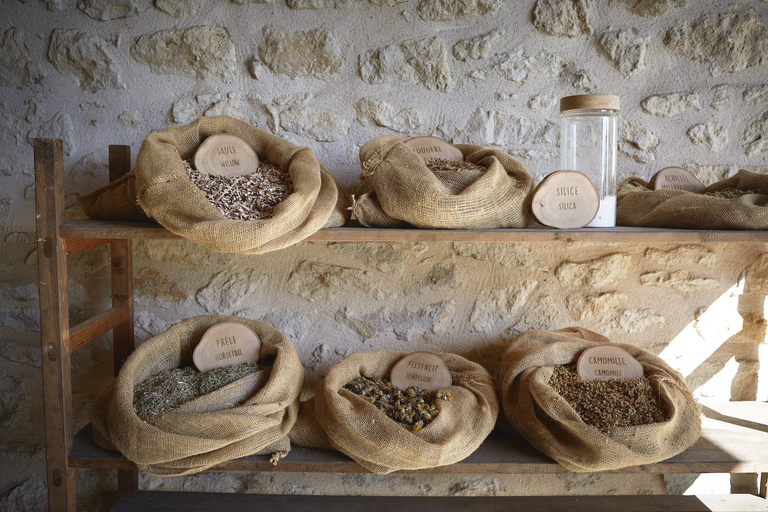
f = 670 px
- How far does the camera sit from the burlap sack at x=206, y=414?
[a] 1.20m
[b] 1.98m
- [a] 1.20m
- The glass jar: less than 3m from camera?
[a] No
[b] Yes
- [b] Yes
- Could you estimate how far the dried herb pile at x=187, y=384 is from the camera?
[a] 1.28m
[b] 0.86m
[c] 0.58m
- [a] 1.28m
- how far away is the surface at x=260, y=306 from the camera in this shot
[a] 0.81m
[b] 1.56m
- [b] 1.56m
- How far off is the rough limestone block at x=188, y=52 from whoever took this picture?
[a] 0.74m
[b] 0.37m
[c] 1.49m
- [c] 1.49m
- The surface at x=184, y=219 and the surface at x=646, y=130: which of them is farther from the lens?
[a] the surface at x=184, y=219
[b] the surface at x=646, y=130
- [b] the surface at x=646, y=130
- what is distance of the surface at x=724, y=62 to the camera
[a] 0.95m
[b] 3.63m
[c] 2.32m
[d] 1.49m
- [d] 1.49m
